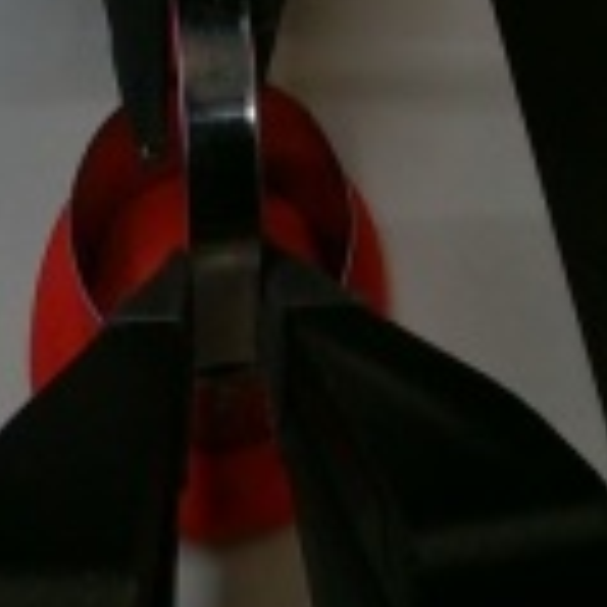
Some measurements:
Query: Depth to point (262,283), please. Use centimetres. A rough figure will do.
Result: Estimated at 12 centimetres.
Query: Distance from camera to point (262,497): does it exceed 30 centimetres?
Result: No.
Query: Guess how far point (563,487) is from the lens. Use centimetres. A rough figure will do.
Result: Depth: 8 centimetres.
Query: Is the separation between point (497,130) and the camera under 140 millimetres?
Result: No.
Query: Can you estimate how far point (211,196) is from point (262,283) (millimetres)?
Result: Estimated: 13 millimetres.
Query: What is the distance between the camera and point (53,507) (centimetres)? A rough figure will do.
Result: Depth: 8 centimetres.
